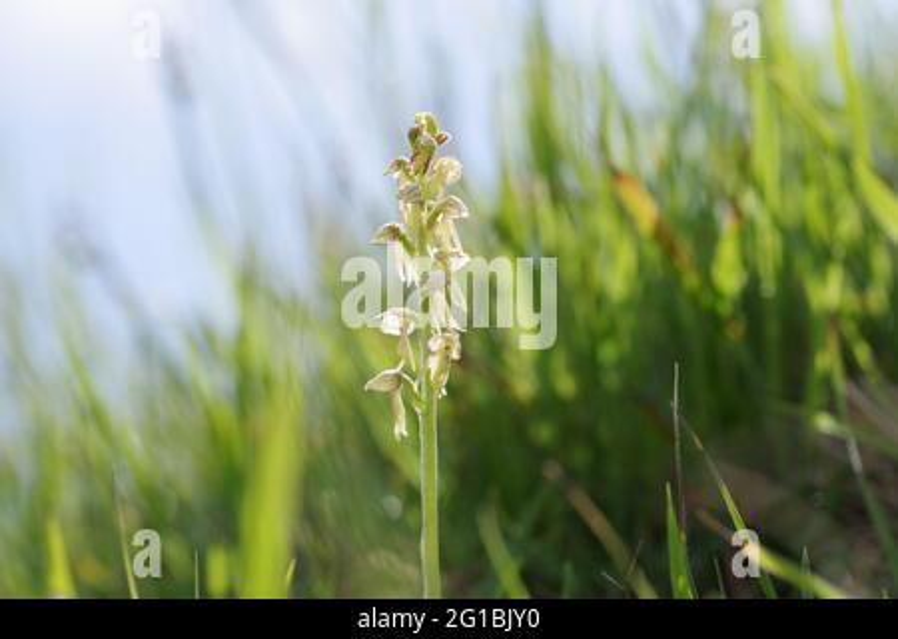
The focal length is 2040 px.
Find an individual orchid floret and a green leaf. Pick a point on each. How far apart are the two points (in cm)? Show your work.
Individual orchid floret: pixel (396, 396), depth ≈ 49.9 cm
Green leaf: pixel (677, 554), depth ≈ 52.0 cm
Difference in the image plane ≈ 8.2 cm
Depth difference = 52.0 - 49.9 = 2.1 cm
Total distance = sqrt(difference in the image plane^2 + depth difference^2) = sqrt(8.2^2 + 2.1^2) = 8.5 cm
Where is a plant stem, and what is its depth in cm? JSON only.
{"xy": [430, 498], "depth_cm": 47.1}
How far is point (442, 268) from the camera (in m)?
0.479
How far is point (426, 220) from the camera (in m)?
0.483
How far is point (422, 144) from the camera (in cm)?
48.4
